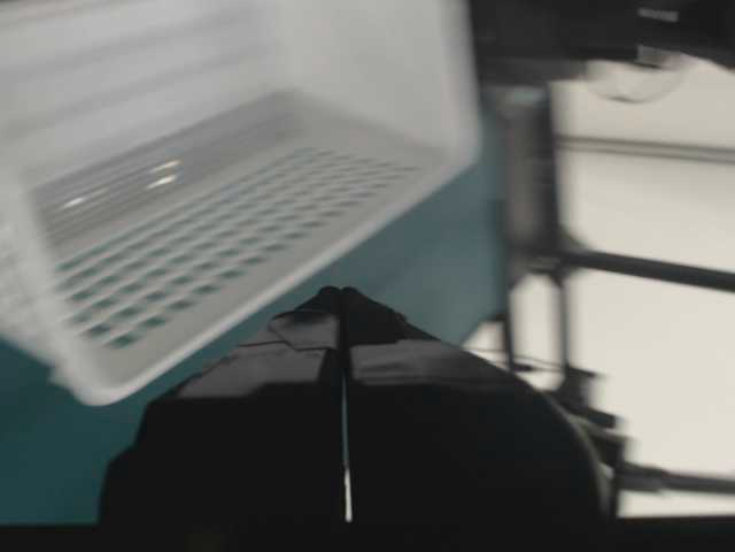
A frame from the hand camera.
**Question:** is the spot at pixel (46, 415) more distant from the lens than the spot at pixel (439, 308)
**Answer:** Nope

**Question:** So how far away from us is the spot at pixel (679, 145) in this picture? Answer in a sentence.
**Answer:** The depth is 122.9 centimeters.

**Question:** I want to know how far the spot at pixel (298, 252) is from the camera. Answer in a sentence.
**Answer:** The depth is 33.4 centimeters.

**Question:** Can you tell how far the spot at pixel (71, 420) is from the camera? Tell me briefly.
**Answer:** Close to 36.5 centimeters.

**Question:** Checking: how far is the spot at pixel (691, 177) from my camera right now? Tell me briefly.
**Answer:** Around 123.8 centimeters.

**Question:** how far away is the spot at pixel (691, 177) from the spot at pixel (298, 252)
Answer in a sentence.
**Answer:** They're about 109.6 centimeters apart.

